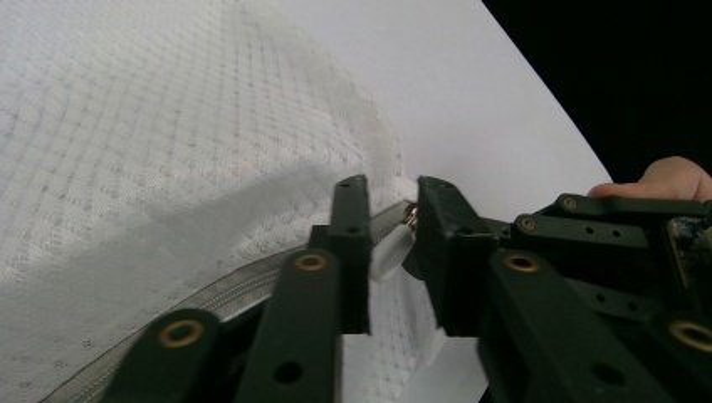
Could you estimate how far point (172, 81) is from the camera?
The camera is 16.7 centimetres from point (172, 81).
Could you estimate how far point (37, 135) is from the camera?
The camera is 11.8 centimetres from point (37, 135).
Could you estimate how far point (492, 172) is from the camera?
The camera is 26.3 centimetres from point (492, 172).
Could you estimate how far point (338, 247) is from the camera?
The camera is 8.1 centimetres from point (338, 247).
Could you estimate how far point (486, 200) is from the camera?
The camera is 24.6 centimetres from point (486, 200).
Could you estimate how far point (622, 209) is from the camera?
The camera is 13.6 centimetres from point (622, 209).
